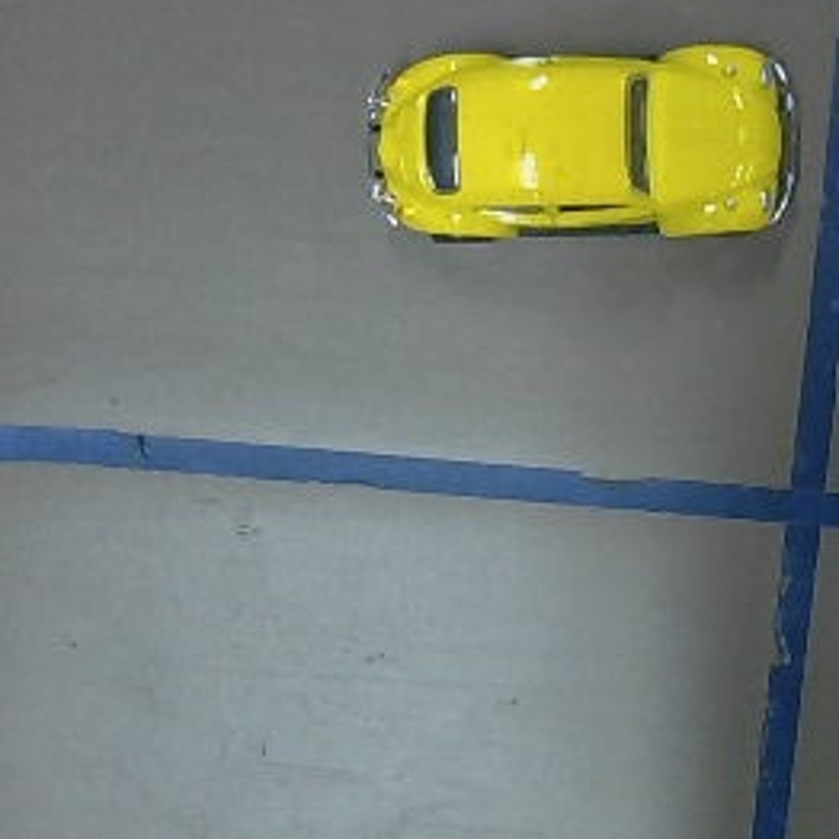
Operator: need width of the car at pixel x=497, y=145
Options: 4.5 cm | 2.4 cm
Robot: 4.5 cm
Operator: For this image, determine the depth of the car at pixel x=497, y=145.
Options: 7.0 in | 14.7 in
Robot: 14.7 in
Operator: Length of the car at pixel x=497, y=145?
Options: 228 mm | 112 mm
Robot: 112 mm
